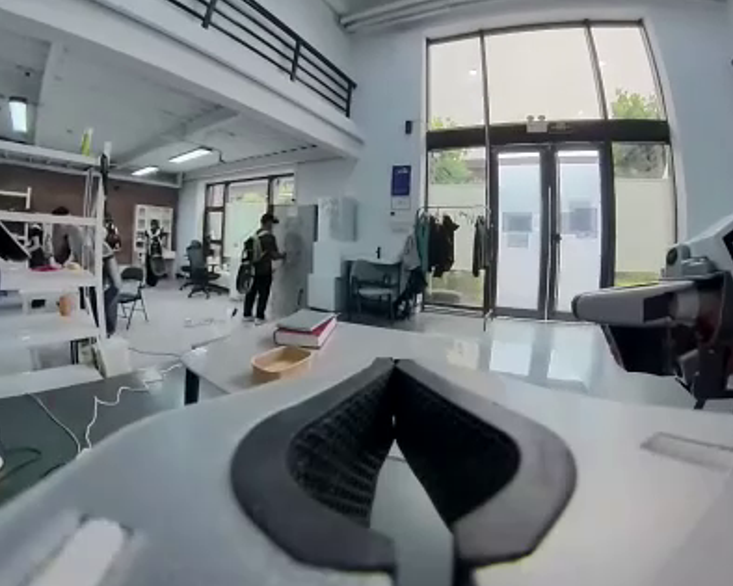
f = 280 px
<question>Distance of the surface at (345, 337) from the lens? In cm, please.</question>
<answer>~111.3 centimeters.</answer>
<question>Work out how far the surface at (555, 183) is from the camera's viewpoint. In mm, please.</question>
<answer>~2970 millimeters.</answer>
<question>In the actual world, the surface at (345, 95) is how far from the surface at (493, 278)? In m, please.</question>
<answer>~3.565 meters.</answer>
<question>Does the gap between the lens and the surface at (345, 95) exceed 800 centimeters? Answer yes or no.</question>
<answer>No.</answer>
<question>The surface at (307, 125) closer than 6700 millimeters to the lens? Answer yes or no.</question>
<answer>Yes.</answer>
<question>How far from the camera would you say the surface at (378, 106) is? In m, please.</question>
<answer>~3.651 meters.</answer>
